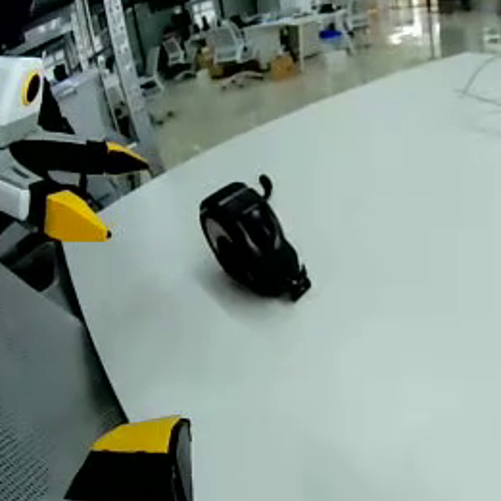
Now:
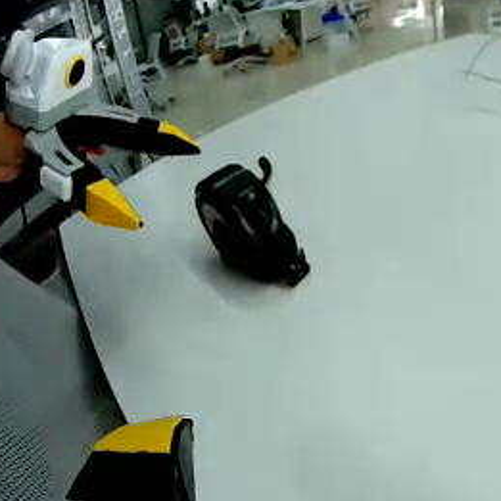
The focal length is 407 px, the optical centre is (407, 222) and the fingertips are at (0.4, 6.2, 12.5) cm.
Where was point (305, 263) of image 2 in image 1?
[306, 279]
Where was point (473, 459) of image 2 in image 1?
[470, 469]
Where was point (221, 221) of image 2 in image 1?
[226, 237]
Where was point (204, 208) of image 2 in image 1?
[209, 224]
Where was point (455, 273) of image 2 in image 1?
[452, 288]
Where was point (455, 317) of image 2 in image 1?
[452, 330]
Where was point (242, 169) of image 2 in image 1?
[246, 188]
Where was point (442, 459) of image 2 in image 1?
[440, 469]
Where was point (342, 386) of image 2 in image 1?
[343, 396]
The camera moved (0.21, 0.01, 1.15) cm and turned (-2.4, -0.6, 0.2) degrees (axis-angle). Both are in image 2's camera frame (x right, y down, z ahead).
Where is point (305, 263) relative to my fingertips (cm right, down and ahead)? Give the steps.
In image 1: (306, 279)
Lens distortion: small
Corrected for the turn = (306, 279) rotated by (2.4, 0.6, -0.2) degrees = (311, 262)
Disparity in x = 311 - 305 = 6 px, too small to triangulate
Depth by eye ~ 31.6 cm
Right of the camera ~ -8.1 cm
Down from the camera ~ 3.2 cm
From the fingertips = (right, down, depth) - fingertips = (-8.1, 3.2, 31.6) - (0.4, 6.2, 12.5) = (-8.5, -3.0, 19.1) cm
Between the fingers? no
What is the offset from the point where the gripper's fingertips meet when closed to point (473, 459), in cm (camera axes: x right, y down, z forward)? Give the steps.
In image 1: (470, 469)
Lens distortion: too large to triangulate
Depth by eye ~ 18.9 cm
Right of the camera ~ 3.5 cm
Down from the camera ~ 12.6 cm
From the fingertips = (right, down, depth) - fingertips = (3.5, 12.6, 18.9) - (0.4, 6.2, 12.5) = (3.1, 6.4, 6.4) cm
Between the fingers? no
